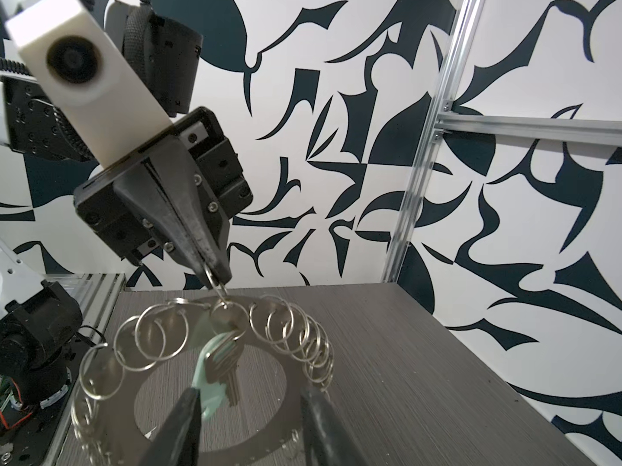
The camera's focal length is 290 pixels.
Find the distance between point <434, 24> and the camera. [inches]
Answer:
The camera is 27.8 in from point <434, 24>.
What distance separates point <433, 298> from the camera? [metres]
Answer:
Depth: 0.796 m.
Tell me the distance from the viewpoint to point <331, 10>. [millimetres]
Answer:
Point <331, 10> sits about 610 mm away.
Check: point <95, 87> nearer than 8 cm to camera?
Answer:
no
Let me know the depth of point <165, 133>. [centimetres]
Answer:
I'd estimate 17.4 cm.
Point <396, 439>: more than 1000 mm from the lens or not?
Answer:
no
